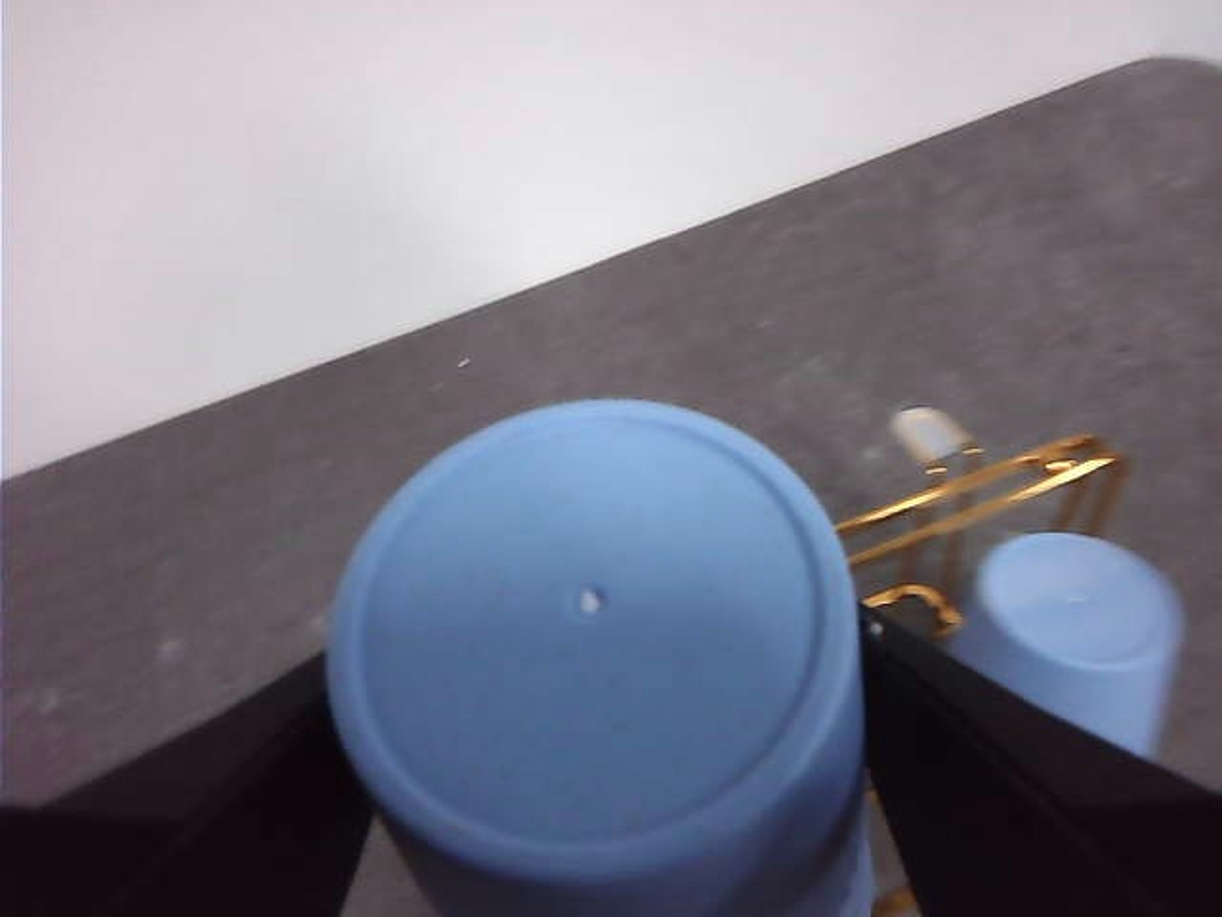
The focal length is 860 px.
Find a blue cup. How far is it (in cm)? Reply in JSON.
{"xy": [596, 679], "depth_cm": 9.0}
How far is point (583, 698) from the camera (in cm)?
8.8
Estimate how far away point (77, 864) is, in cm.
6.2
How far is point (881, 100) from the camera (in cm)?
70.1
